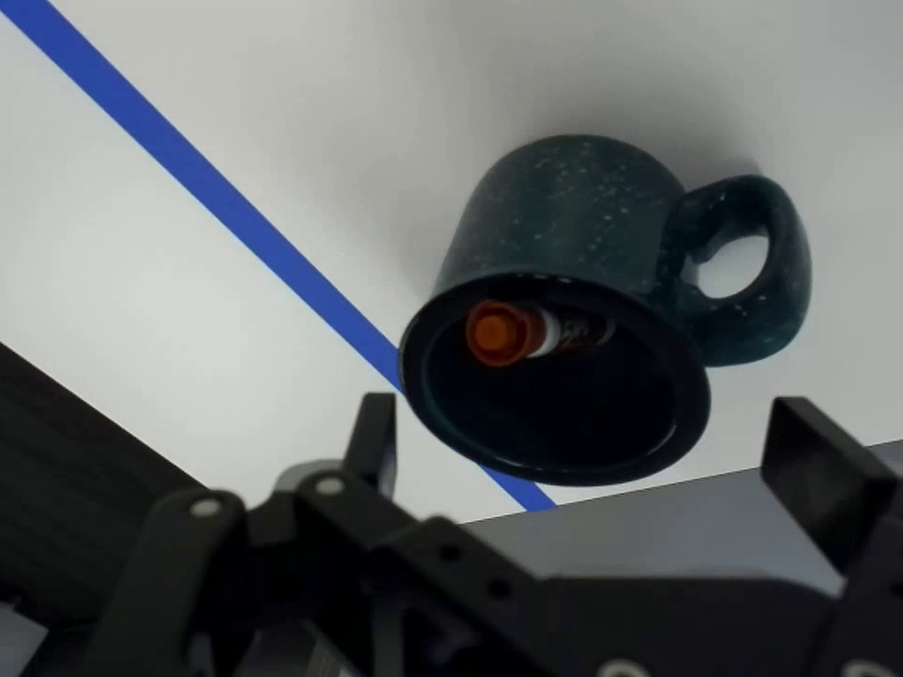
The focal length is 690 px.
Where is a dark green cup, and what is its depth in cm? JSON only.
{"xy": [582, 231], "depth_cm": 20.9}
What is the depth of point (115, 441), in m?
2.316
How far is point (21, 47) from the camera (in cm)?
29.6
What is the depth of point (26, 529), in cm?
302.1
